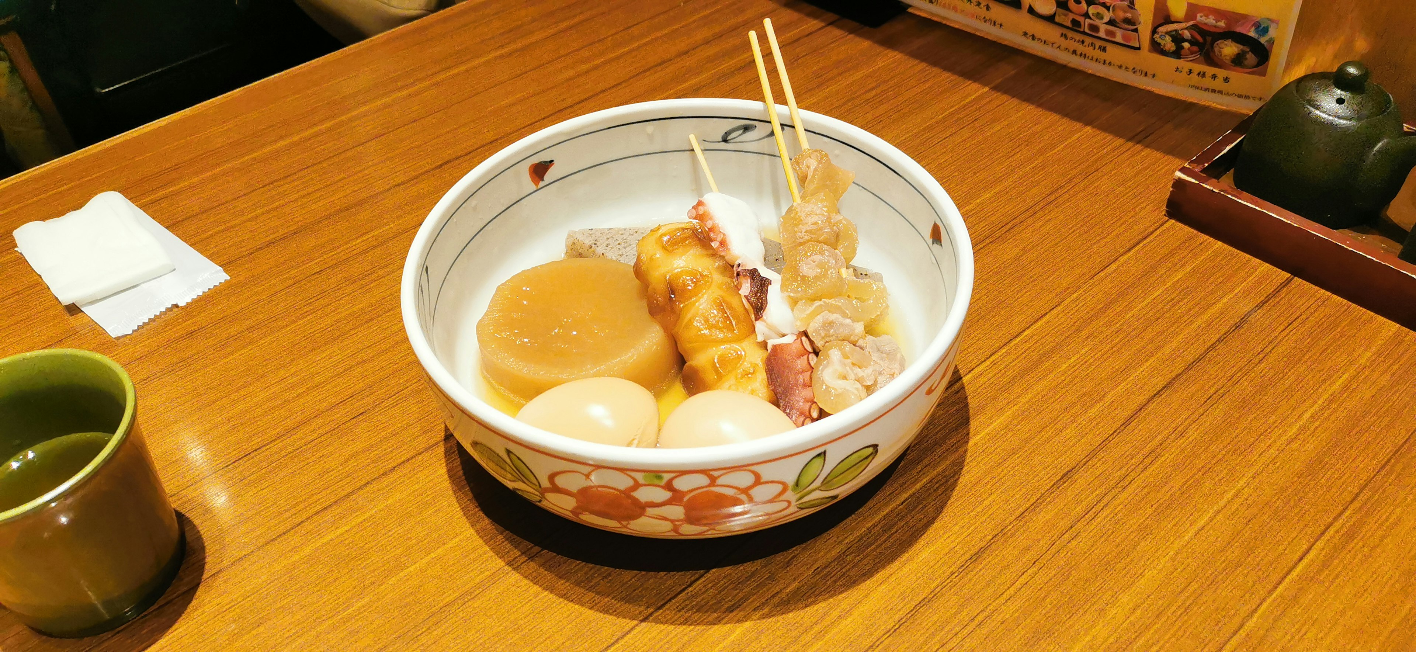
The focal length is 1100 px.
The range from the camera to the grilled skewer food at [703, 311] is forty centimetres.
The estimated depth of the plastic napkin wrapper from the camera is forty-eight centimetres.
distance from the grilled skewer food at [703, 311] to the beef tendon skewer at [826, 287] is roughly four centimetres
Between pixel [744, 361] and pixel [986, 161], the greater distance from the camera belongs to pixel [986, 161].
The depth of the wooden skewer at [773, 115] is forty-four centimetres.
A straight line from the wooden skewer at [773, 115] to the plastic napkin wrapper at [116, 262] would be thirty centimetres long.
